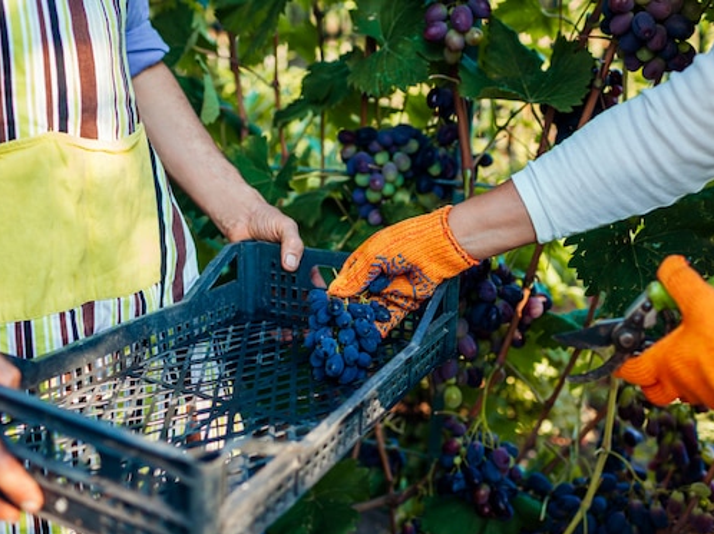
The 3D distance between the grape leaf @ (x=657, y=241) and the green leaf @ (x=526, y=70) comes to 0.26 metres.
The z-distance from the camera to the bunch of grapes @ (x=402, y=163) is 1.72 metres.
